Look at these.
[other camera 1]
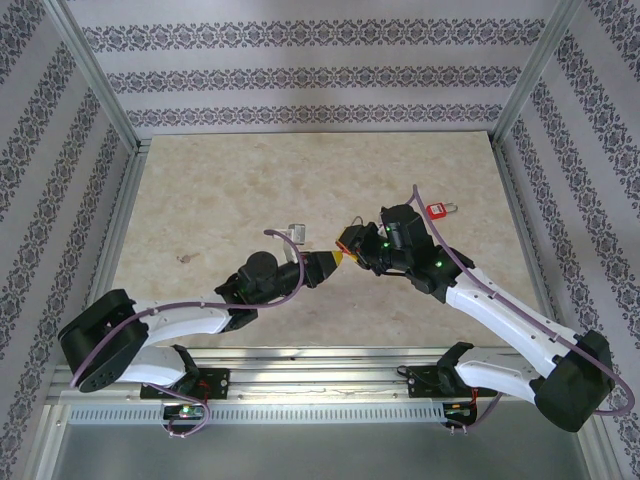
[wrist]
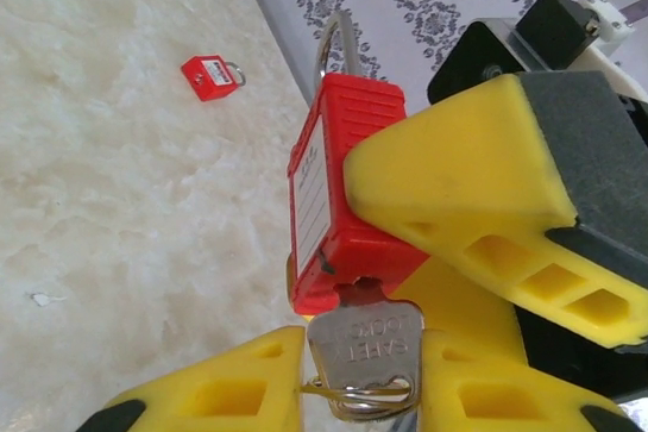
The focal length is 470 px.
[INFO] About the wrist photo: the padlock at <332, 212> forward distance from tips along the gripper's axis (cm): 0.8
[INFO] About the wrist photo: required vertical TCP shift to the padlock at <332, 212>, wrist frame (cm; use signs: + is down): -2.8
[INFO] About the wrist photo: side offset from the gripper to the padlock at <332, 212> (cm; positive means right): -0.6
